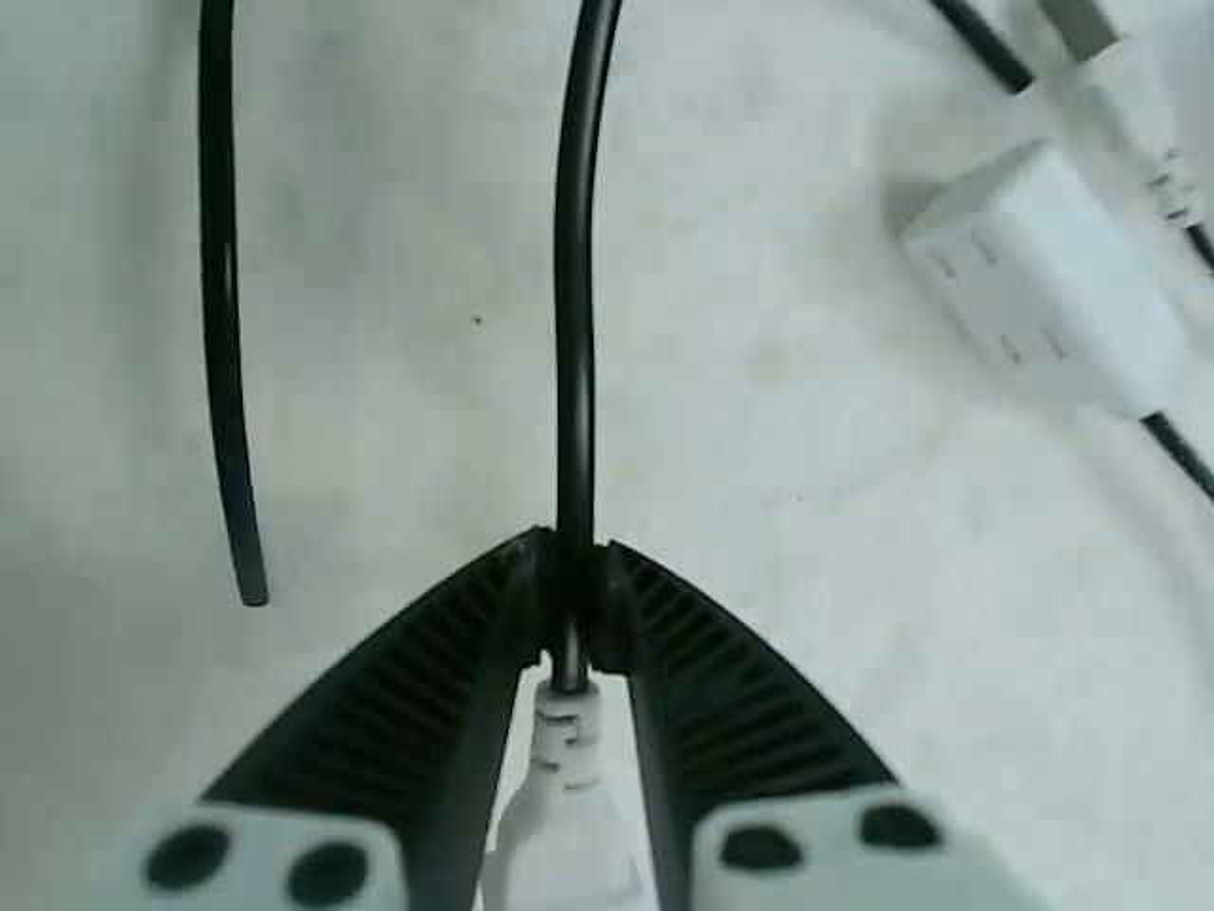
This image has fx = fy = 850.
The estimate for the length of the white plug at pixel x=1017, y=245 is 0.060 metres.
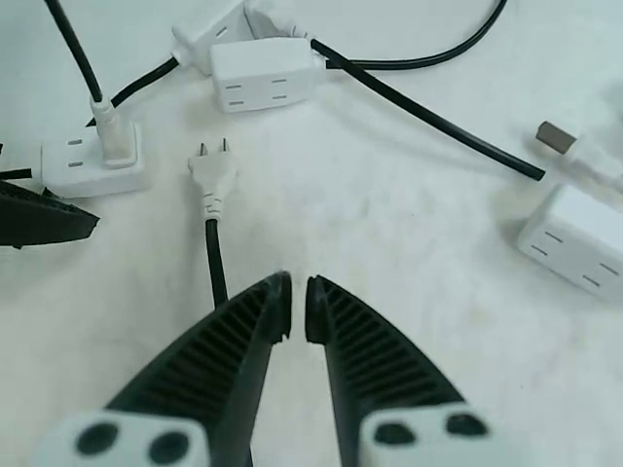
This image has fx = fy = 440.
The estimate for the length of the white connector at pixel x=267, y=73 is 0.055 metres.
